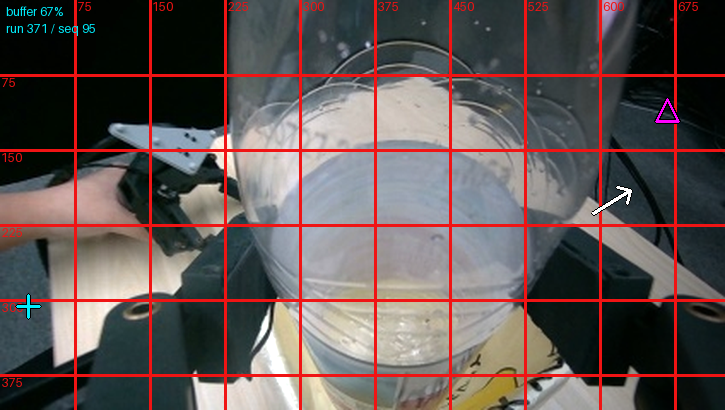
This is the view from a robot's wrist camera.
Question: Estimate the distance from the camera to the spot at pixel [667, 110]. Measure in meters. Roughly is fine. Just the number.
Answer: 1.7

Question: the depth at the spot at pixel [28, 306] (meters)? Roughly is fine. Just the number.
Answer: 1.0

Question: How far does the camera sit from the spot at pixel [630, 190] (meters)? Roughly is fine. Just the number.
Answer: 1.4

